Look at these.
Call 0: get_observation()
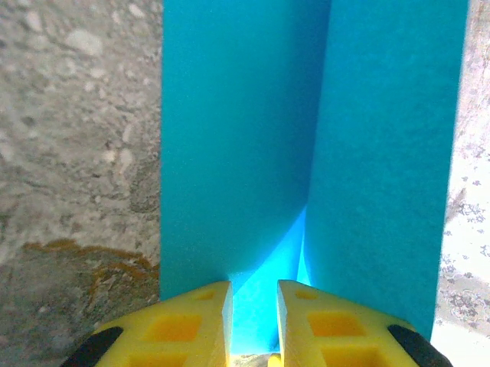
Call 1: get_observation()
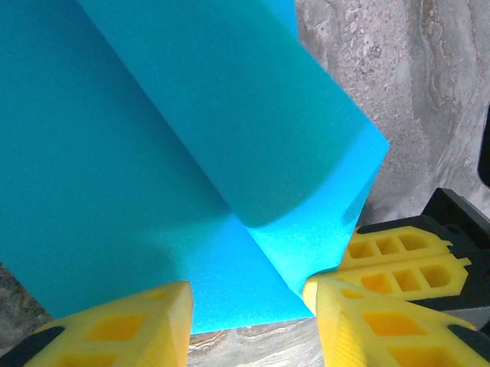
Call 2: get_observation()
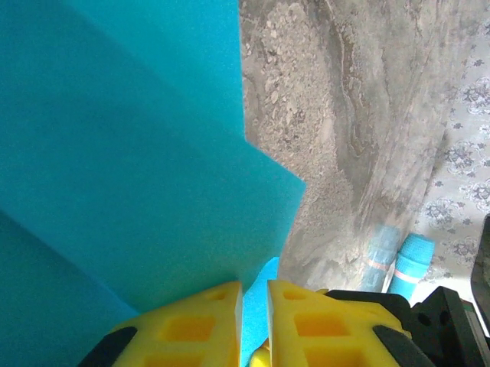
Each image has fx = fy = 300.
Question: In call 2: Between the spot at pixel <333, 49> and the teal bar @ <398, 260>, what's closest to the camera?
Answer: the spot at pixel <333, 49>

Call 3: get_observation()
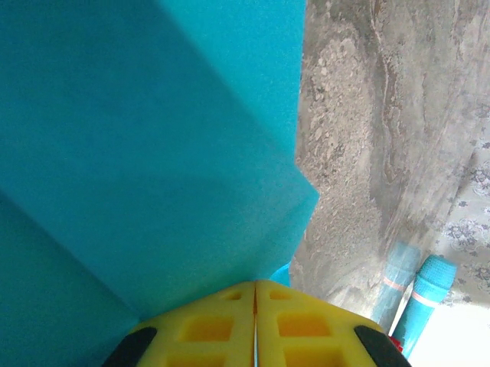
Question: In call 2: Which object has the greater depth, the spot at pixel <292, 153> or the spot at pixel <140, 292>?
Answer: the spot at pixel <292, 153>

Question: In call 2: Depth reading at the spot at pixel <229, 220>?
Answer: 7.8 cm

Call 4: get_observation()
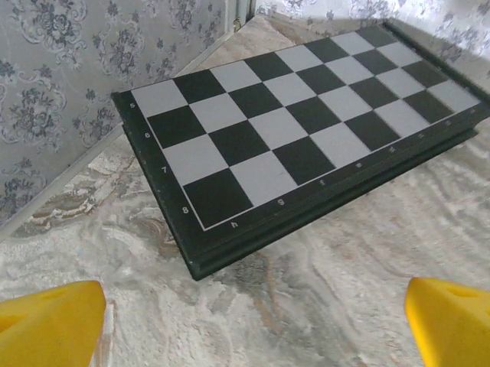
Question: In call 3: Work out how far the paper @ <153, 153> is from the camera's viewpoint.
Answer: 5.5 cm

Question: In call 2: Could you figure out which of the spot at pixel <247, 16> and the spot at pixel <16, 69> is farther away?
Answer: the spot at pixel <247, 16>

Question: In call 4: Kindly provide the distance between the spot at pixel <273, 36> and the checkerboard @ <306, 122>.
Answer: 21.6 cm

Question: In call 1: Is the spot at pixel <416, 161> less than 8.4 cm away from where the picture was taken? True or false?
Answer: false

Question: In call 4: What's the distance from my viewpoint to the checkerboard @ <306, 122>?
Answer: 27.6 cm

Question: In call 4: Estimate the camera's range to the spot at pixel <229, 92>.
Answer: 29.0 cm

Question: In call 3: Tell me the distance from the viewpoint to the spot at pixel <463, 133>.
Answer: 34.4 cm

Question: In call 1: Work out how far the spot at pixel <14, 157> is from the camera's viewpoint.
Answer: 6.2 cm

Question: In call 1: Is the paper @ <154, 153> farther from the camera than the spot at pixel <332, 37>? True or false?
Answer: false

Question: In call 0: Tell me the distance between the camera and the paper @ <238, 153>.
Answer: 7.0 cm

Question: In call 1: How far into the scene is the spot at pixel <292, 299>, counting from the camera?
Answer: 13.0 cm

